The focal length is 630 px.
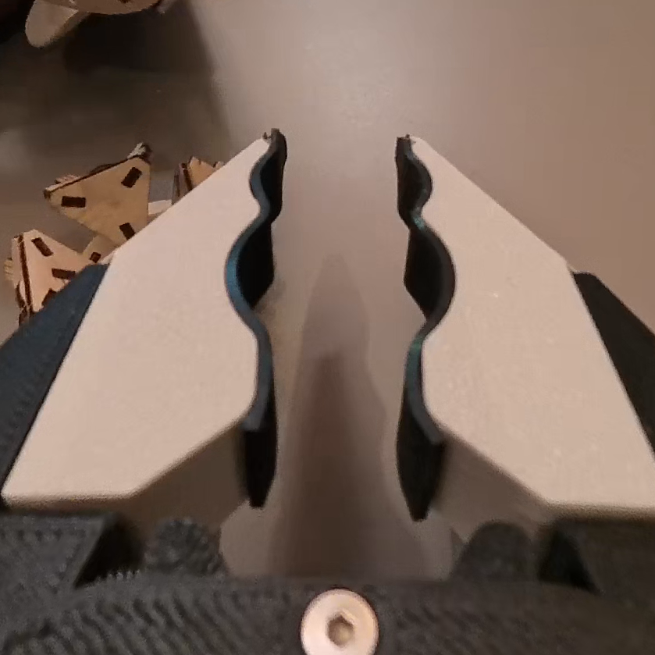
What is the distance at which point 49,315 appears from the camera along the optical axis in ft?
0.29

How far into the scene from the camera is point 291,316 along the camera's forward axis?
183 millimetres

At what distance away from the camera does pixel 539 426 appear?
0.07m

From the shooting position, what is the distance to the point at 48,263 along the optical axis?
17.2 centimetres

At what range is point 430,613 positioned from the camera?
0.06 metres

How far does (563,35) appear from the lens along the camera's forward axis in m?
0.20

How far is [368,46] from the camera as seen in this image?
21.0cm
